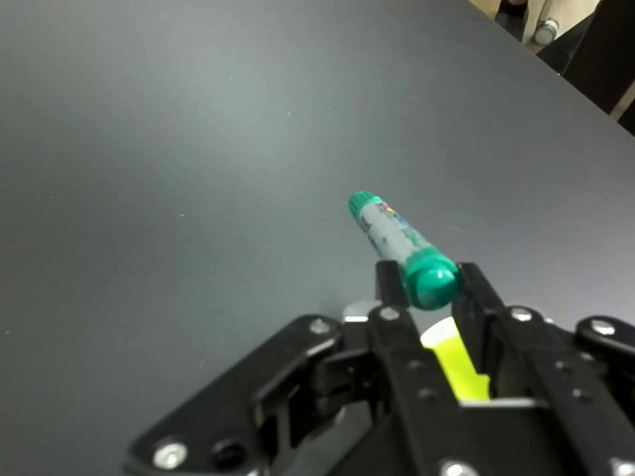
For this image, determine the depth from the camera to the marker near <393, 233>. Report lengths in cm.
19.4 centimetres
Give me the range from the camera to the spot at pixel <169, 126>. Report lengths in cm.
43.5 centimetres
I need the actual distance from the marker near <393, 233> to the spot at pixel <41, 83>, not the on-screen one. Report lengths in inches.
16.5 inches
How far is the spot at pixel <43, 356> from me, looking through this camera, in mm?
347 millimetres
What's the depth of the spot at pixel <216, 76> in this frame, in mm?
459 millimetres
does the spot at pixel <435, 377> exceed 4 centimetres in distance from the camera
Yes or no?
yes
